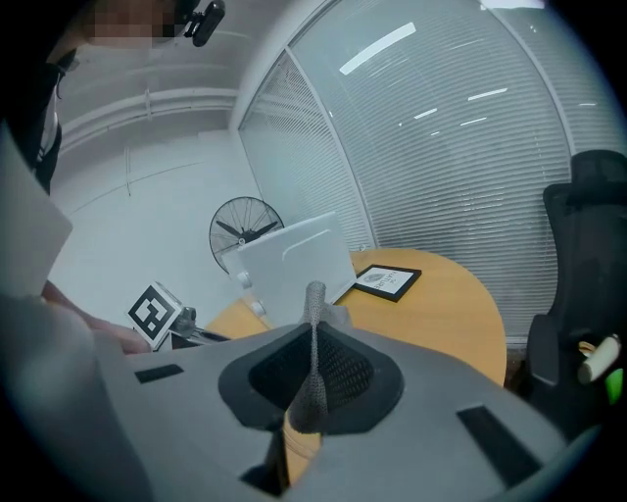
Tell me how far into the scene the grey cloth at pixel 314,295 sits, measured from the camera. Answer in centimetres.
approx. 11.2 cm
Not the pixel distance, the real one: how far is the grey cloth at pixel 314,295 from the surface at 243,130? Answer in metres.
approx. 2.022 m
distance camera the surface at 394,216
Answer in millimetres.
approx. 716 mm
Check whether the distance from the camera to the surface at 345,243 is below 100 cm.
yes
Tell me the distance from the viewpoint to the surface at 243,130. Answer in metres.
approx. 1.324 m
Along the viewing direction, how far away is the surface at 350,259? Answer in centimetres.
approx. 45.7 cm
